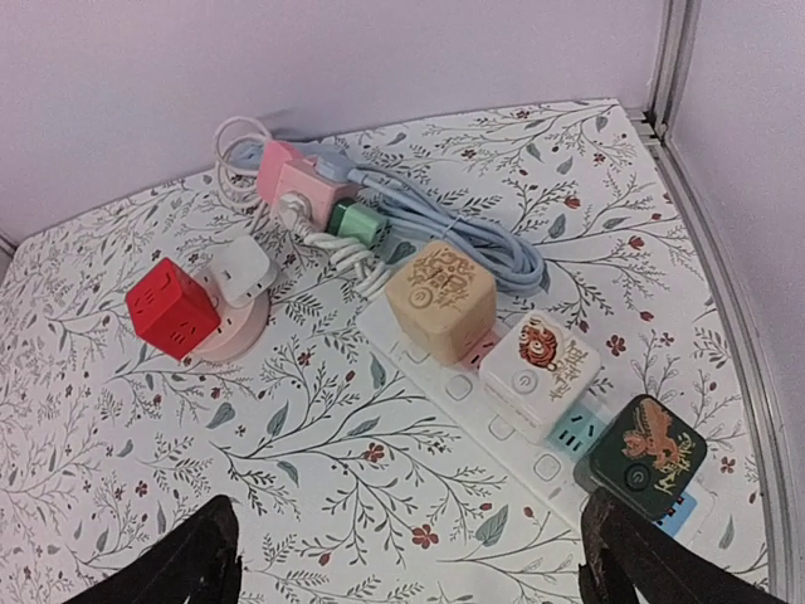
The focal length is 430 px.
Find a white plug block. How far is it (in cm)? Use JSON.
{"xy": [242, 269], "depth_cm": 37.7}
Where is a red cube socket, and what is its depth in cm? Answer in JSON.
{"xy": [171, 311], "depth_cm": 32.4}
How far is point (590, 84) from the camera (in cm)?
43.7
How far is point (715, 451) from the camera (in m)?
0.25
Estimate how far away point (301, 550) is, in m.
0.29
